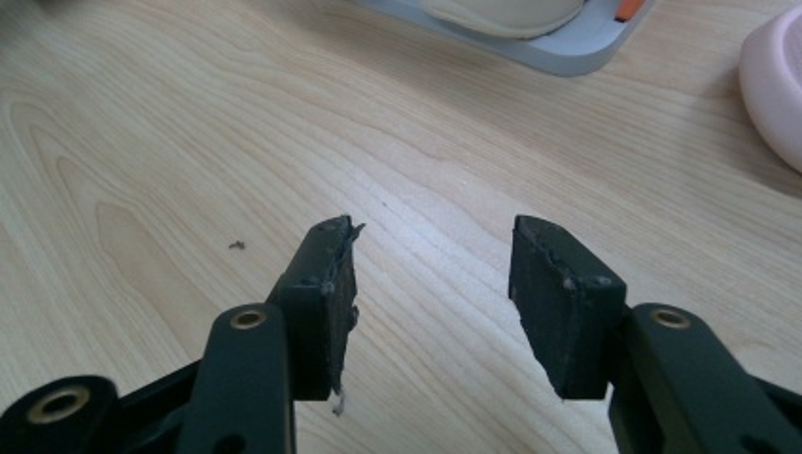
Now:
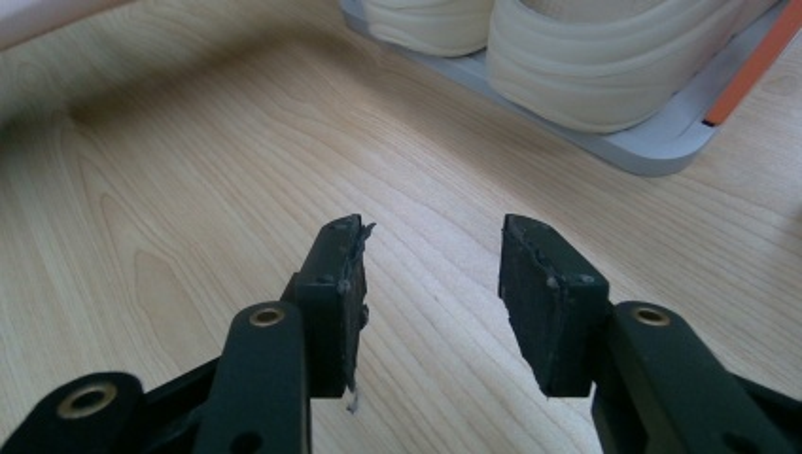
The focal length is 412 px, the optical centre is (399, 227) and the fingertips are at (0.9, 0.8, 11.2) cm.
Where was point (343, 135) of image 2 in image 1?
[291, 76]
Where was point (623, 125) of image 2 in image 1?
[545, 28]
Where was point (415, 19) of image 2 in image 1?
out of view
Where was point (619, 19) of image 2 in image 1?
out of view
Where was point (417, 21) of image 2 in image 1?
out of view
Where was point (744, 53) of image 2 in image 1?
out of view
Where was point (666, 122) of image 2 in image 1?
[583, 23]
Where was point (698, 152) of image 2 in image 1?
[615, 46]
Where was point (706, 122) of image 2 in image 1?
[618, 18]
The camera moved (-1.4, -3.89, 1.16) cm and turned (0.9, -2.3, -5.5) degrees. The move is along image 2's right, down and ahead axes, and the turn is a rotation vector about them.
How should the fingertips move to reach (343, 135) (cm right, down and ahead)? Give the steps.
Match in image 1: (291, 76)
Lens distortion: small
Without the rotation = (291, 76) rotated by (-0.9, 2.3, 5.5) degrees = (323, 76)
Parallax in y = 76 - 135 = -59 px
Pixels from centre = 76 - 227 = -151 px
Depth = (focal length × move down - pixels from centre × move ahead) / parallax = (412 × (-3.89) - (-151) × 1.16) / (-59) = (-1602.68 - (-175.16)) / (-59) = -1427.52 / (-59) = 24.2 cm
Right of the camera = (x - centre x) × depth / focal length = (343 - 399) × 24.2 / 412 = -3.3 cm
Down from the camera = (y - centre y) × depth / focal length = (135 - 227) × 24.2 / 412 = -5.4 cm
From the fingertips = (right, down, depth) - fingertips = (-3.3, -5.4, 24.2) - (0.9, 0.8, 11.2) = (-4.2, -6.2, 13.0) cm
If I closed now, would that point be between the fingertips? no
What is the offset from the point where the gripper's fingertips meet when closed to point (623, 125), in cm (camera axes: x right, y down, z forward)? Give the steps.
Match in image 1: (545, 28)
Lens distortion: small
Without the rotation = (545, 28) rotated by (-0.9, 2.3, 5.5) degrees = (581, 49)
Parallax in y = 49 - 125 = -76 px
Pixels from centre = 49 - 227 = -178 px
Depth = (focal length × move down - pixels from centre × move ahead) / parallax = (412 × (-3.89) - (-178) × 1.16) / (-76) = (-1602.68 - (-206.48)) / (-76) = -1396.2 / (-76) = 18.4 cm
Right of the camera = (x - centre x) × depth / focal length = (623 - 399) × 18.4 / 412 = 10.0 cm
Down from the camera = (y - centre y) × depth / focal length = (125 - 227) × 18.4 / 412 = -4.6 cm
From the fingertips = (right, down, depth) - fingertips = (10.0, -4.6, 18.4) - (0.9, 0.8, 11.2) = (9.1, -5.4, 7.2) cm
If I closed now, would that point be between the fingertips? no
